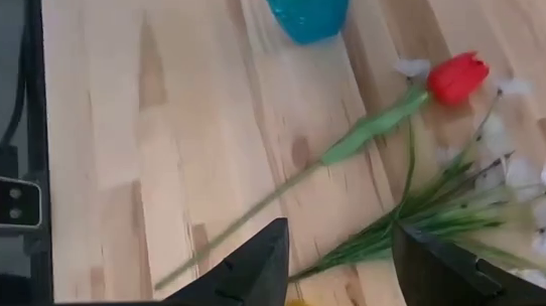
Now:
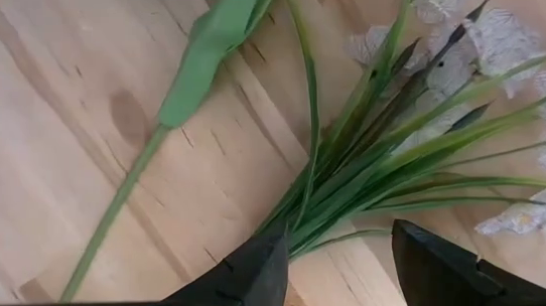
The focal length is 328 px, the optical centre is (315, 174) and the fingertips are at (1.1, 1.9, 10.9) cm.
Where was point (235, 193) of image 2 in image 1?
[343, 213]
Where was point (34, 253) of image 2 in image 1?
[211, 208]
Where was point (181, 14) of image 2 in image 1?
[350, 112]
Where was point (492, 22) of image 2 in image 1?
[515, 161]
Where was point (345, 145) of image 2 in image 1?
[420, 203]
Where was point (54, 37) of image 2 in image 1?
[279, 101]
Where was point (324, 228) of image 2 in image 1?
[384, 247]
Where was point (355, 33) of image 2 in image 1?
[440, 148]
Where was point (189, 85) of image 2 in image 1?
[345, 147]
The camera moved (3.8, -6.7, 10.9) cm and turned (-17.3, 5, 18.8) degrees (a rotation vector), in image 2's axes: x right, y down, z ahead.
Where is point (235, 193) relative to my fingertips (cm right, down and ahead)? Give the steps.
In image 1: (343, 213)
Lens distortion: small
With the camera's turn undone = (343, 213) rotated by (17.3, -5, -18.8) degrees = (310, 108)
Parallax in y = 108 − 193 = -85 px
Pixels from centre = 108 − 174 = -66 px
Depth = (focal length × move down − pixels from centre × move ahead) ÷ parallax = (328 × (-6.7) − (-66) × 10.9) ÷ (-85) = (-2197.6 − (-719.4)) ÷ (-85) = -1478.2 ÷ (-85) = 17.4 cm
Right of the camera = (x − centre x) × depth ÷ focal length = (235 − 315) × 17.4 ÷ 328 = -4.2 cm
Down from the camera = (y − centre y) × depth ÷ focal length = (193 − 174) × 17.4 ÷ 328 = 1.0 cm
Offset = (right, down, depth) − fingertips = (-4.2, 1.0, 17.4) − (1.1, 1.9, 10.9) = (-5.3, -0.9, 6.5) cm
Between the fingers? no
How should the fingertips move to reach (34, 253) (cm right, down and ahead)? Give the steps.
In image 1: (211, 208)
Lens distortion: small
With the camera's turn undone = (211, 208) rotated by (17.3, -5, -18.8) degrees = (180, 147)
Parallax in x = 180 − 34 = 146 px
Pixels from centre = 180 − 315 = -135 px
Depth = (focal length × move right − pixels from centre × move ahead) ÷ parallax = (328 × 3.8 − (-135) × 10.9) ÷ 146 = (1246.4 − (-1471.5)) ÷ 146 = 2717.9 ÷ 146 = 18.6 cm
Right of the camera ≈ -16.2 cm
Down from the camera ≈ 4.5 cm
Offset = (right, down, depth) − fingertips = (-16.2, 4.5, 18.6) − (1.1, 1.9, 10.9) = (-17.3, 2.6, 7.7) cm
Between the fingers? no
